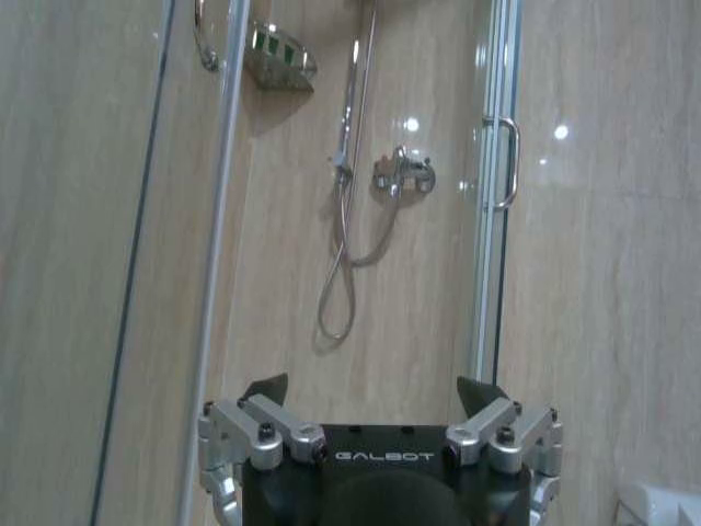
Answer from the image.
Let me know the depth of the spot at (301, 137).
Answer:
1.278m
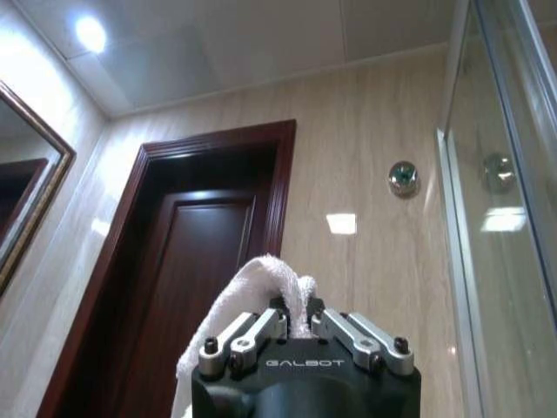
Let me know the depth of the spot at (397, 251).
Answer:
0.822m
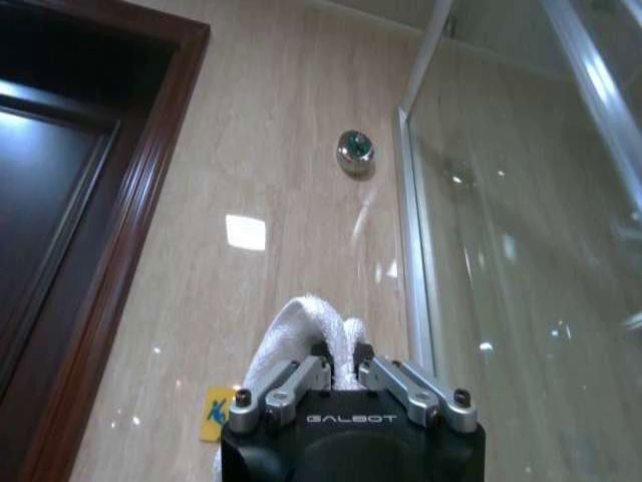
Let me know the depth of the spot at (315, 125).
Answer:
0.790m
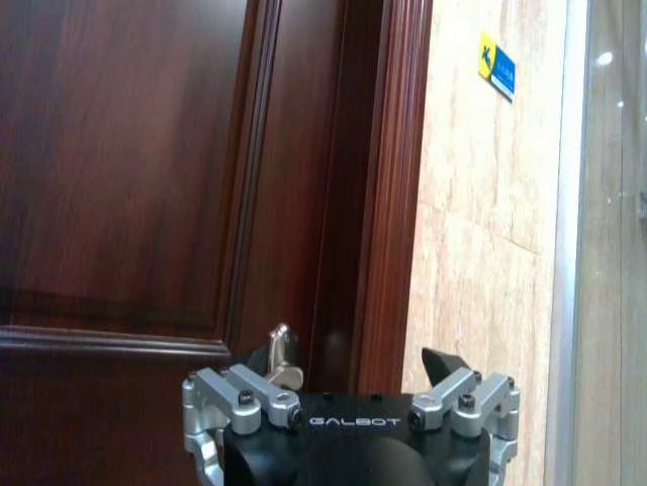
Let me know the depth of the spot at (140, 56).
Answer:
0.369m
